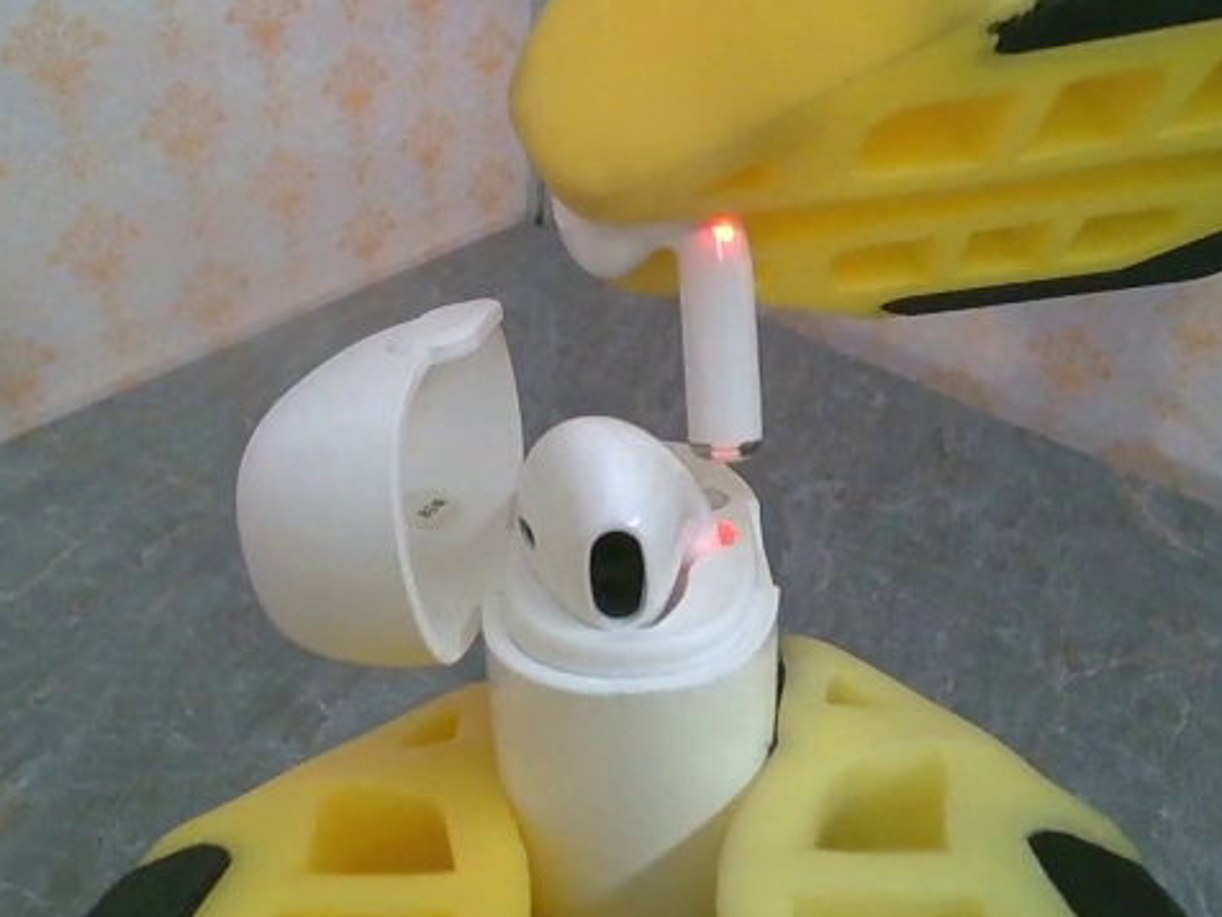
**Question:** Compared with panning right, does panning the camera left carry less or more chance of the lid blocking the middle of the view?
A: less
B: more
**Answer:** B: more

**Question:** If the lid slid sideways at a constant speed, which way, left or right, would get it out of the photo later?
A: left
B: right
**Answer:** B: right

